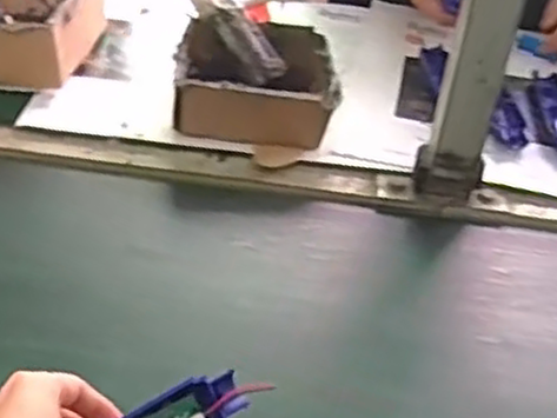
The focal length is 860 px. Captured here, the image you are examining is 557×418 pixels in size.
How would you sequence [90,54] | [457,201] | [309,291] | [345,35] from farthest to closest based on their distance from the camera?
[345,35], [90,54], [457,201], [309,291]

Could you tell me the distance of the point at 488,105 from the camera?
72.0cm

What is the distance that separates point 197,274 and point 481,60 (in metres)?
0.293

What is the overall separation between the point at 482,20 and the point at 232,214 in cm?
27.4

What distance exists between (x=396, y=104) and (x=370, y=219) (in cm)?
19.7

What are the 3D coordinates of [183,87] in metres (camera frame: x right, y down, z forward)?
(-0.089, -0.113, 0.799)

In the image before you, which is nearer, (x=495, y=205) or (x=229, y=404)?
(x=229, y=404)

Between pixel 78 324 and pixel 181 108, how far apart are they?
0.252 metres

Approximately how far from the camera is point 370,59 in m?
1.008

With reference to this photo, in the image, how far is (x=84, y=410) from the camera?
502 mm

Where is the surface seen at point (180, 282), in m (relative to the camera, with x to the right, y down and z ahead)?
(-0.081, 0.060, 0.706)

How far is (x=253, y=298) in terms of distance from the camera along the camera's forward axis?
0.705 meters

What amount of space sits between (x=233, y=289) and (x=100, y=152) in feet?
0.658

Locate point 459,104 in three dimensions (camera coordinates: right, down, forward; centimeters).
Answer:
(15.3, -8.9, 73.0)

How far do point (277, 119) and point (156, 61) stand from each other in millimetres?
267

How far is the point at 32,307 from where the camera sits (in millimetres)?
640

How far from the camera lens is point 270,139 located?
81.5cm

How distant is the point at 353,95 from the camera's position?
0.962m

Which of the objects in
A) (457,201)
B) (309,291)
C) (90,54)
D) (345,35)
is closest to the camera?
(309,291)

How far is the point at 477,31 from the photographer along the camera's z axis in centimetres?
69.7

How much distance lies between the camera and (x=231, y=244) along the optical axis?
749 mm

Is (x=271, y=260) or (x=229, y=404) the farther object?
(x=271, y=260)
